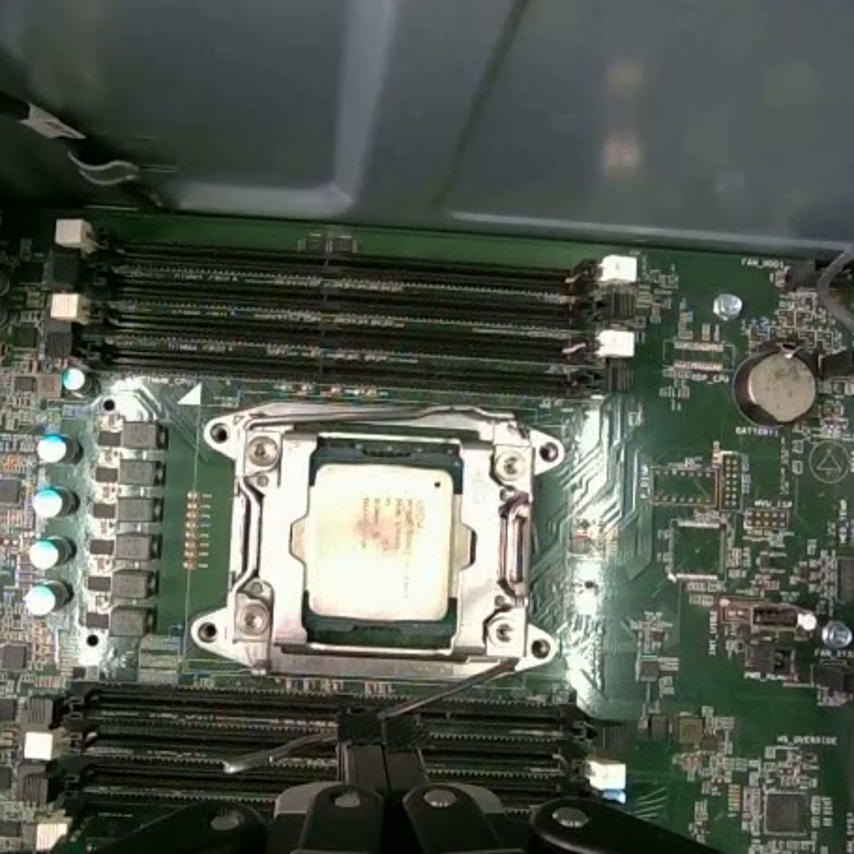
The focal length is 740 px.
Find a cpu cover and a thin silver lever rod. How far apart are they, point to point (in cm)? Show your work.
Cpu cover: pixel (265, 544), depth ~ 20.3 cm
Thin silver lever rod: pixel (281, 751), depth ~ 20.3 cm
Gap across the image ~ 5.7 cm
Depth gap = 20.3 - 20.3 = 0.0 cm
Total distance = sqrt(gap across the image**2 + depth gap**2) = sqrt(5.7**2 + 0.0**2) = 5.7 cm
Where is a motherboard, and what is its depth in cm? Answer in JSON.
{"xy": [710, 564], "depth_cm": 21.3}
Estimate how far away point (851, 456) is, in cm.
21.7
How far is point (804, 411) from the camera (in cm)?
21.0
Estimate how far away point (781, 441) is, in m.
0.216
